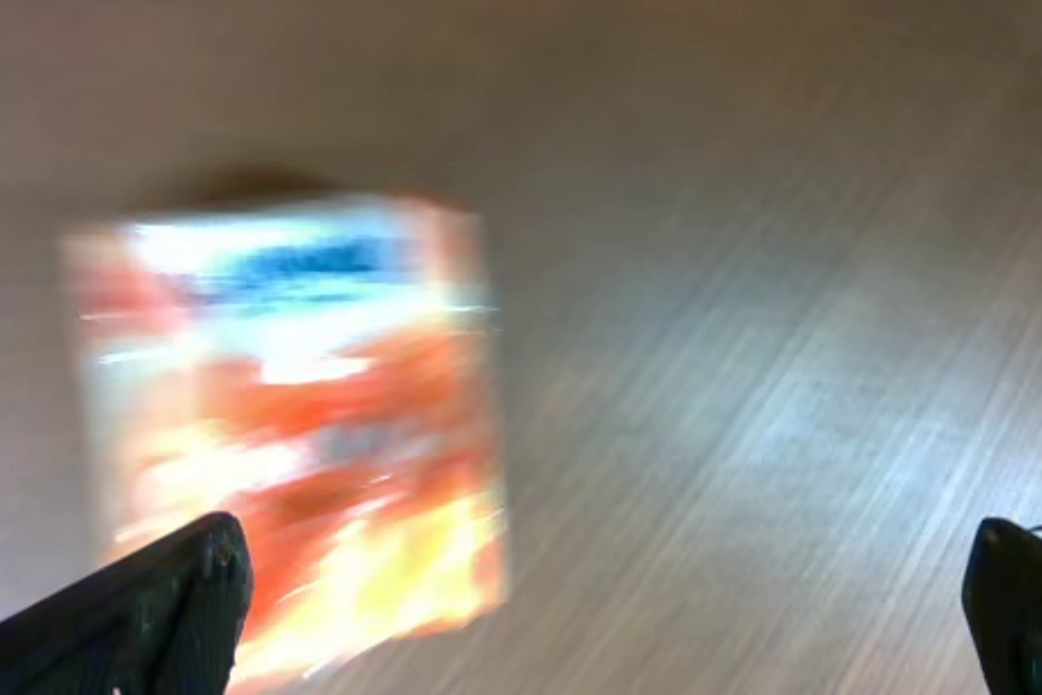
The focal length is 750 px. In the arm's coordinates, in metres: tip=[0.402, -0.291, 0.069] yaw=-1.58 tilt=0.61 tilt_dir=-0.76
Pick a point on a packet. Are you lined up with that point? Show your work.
Packet: pixel (284, 334)
Going straight down, the gripper lands at: (476, 452)
Gap right in the picture ≈ -0.036 m
Gap up in the picture ≈ 0.025 m
Picture right, in the arm's axes = (cos(yaw), sin(yaw)) = (cos(-1.58), sin(-1.58)) = (-0.009, -1.000)
Picture up, in the arm's axes = (-sin(yaw), cos(yaw)) = (1.000, -0.009)
Move = gap right × picture right + gap up × picture up = -0.036 × (-0.009, -1.000) + 0.025 × (1.000, -0.009) = (0.025, 0.036) m
New position = tip + move = (0.402, -0.291) + (0.025, 0.036) = (0.427, -0.255) m
Length of the move = √(0.025² + 0.036²) = 0.044 m
Lined up (within 0.02 m)? 0.044 ≥ 0.02, so no
